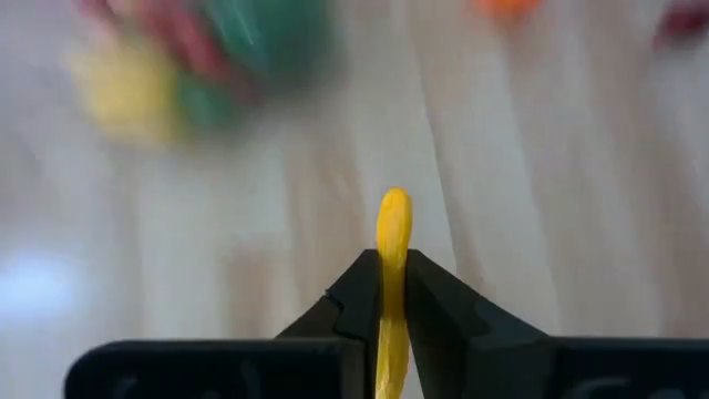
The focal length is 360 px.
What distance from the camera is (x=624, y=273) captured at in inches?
6.76

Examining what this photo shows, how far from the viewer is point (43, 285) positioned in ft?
0.672

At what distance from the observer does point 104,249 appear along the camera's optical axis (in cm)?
20.3

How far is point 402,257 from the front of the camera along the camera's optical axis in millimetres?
97

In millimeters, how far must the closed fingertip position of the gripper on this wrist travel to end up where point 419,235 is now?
78

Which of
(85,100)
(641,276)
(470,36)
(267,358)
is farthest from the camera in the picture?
(85,100)

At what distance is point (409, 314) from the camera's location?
95 mm

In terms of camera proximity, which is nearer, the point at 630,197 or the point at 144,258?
the point at 630,197

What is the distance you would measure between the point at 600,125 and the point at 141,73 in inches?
10.22

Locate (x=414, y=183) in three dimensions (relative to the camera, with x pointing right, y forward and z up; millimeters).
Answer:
(30, 188, 10)

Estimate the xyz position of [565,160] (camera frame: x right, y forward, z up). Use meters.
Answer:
(0.106, 0.181, 0.022)

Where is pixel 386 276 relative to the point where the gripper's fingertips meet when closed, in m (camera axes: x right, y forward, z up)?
(-0.002, -0.013, -0.001)

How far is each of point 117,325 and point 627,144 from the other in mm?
286

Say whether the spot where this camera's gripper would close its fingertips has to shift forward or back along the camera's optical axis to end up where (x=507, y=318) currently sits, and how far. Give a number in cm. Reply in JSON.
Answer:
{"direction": "back", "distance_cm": 4.4}

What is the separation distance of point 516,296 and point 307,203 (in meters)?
0.116

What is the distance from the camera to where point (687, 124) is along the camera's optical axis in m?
0.176

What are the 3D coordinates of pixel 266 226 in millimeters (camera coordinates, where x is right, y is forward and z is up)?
(-49, 194, -13)

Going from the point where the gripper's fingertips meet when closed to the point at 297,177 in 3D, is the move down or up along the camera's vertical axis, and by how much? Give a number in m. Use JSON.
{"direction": "up", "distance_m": 0.033}

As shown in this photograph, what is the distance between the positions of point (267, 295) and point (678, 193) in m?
0.212

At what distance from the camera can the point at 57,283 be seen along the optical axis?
0.669 feet

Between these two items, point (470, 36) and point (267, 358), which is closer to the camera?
point (267, 358)

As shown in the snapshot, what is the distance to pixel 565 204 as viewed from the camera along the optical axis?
0.178m

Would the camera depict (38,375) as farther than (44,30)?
No

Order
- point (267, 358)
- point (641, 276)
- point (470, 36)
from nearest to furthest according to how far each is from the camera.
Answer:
1. point (267, 358)
2. point (641, 276)
3. point (470, 36)

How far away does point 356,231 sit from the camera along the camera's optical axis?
188 mm

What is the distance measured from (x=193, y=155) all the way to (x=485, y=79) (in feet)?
0.549
